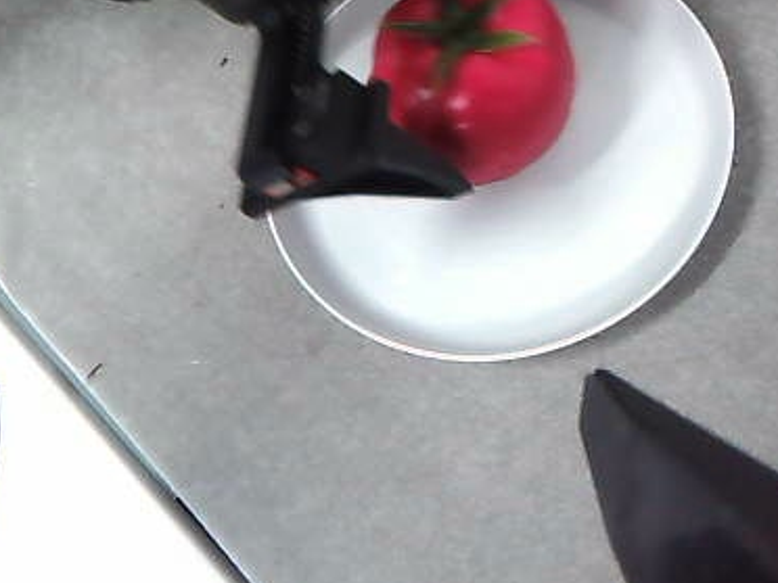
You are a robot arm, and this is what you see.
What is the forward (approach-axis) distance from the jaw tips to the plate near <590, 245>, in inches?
9 in
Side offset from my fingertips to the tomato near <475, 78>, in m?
0.07 m to the right
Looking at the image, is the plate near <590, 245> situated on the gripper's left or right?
Right
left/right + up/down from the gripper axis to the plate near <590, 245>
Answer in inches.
4 in to the right / 3 in down
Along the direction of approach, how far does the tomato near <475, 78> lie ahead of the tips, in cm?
22 cm
